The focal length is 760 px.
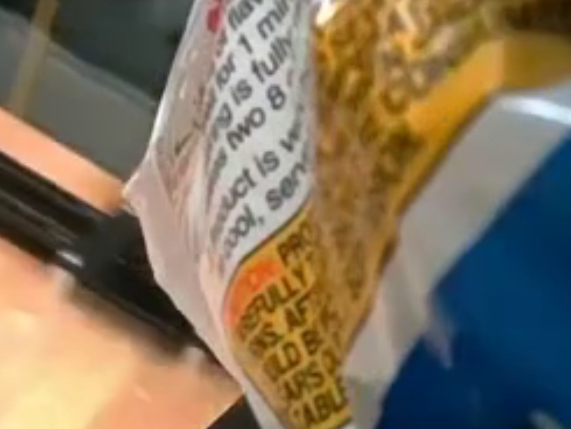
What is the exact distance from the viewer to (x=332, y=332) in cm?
6.5

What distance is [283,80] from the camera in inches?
2.69

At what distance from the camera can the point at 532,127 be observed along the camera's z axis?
0.152 ft

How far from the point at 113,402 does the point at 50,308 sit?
87mm

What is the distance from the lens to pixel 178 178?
0.285 ft

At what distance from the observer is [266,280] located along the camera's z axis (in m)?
0.071

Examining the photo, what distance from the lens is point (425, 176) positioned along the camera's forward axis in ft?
0.169

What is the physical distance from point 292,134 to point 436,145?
0.019 metres

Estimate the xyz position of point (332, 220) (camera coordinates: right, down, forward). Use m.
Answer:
(0.004, 0.001, 0.063)

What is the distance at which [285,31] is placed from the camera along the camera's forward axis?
6.9 cm

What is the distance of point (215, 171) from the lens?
0.075 meters

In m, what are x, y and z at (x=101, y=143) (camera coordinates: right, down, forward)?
(-0.670, -0.256, 2.833)

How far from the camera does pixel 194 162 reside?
0.081 meters

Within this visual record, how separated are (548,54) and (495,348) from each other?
2.0 cm

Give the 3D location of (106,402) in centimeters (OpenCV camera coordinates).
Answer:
(-11.0, 11.6, 46.2)
